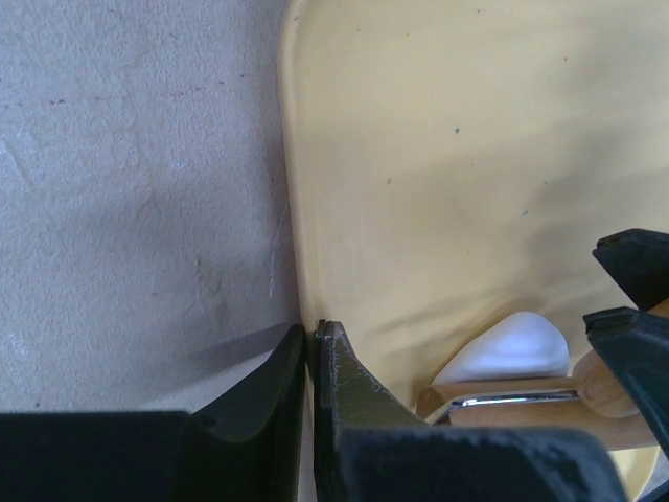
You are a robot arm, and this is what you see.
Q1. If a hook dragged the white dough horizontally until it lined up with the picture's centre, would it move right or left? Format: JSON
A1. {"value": "left"}

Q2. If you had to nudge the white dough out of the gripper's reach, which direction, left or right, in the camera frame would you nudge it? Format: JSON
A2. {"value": "right"}

